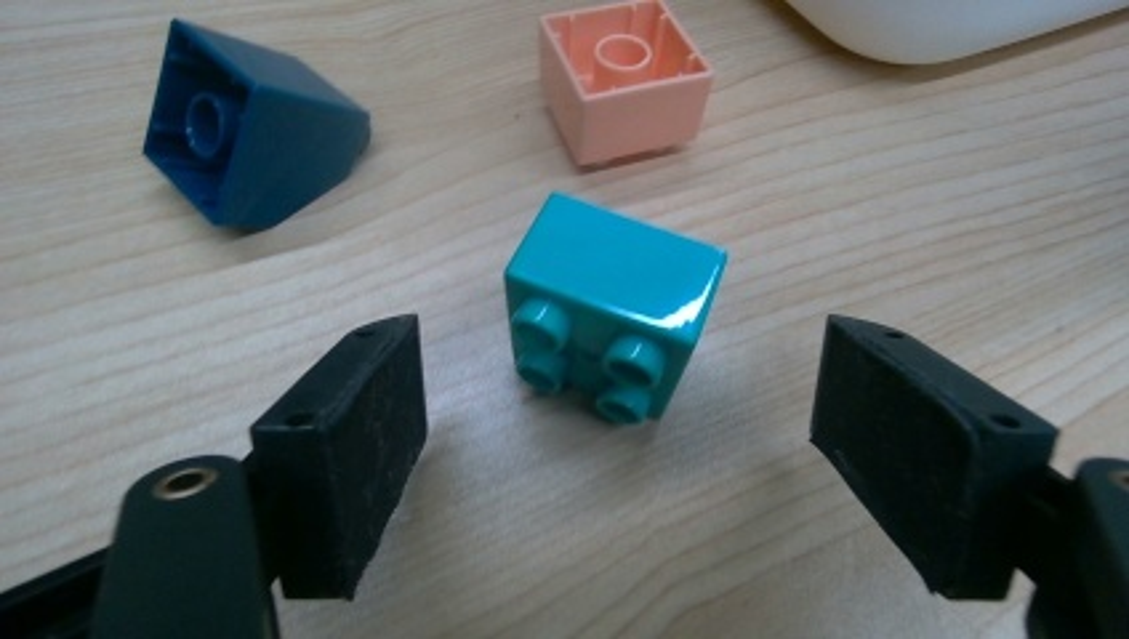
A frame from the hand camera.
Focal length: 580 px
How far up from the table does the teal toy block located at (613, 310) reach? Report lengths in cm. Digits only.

3.2

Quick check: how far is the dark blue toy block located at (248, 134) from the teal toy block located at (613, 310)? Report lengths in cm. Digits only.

8.3

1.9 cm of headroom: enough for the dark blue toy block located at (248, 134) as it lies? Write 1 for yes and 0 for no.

0

